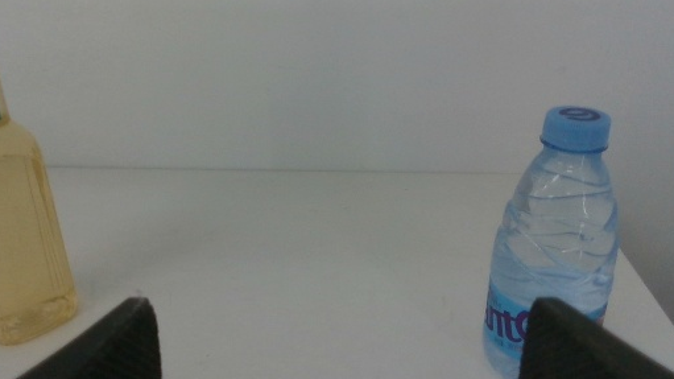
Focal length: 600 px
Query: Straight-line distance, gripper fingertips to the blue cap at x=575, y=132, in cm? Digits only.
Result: 21.8
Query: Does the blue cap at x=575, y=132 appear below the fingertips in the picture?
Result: no
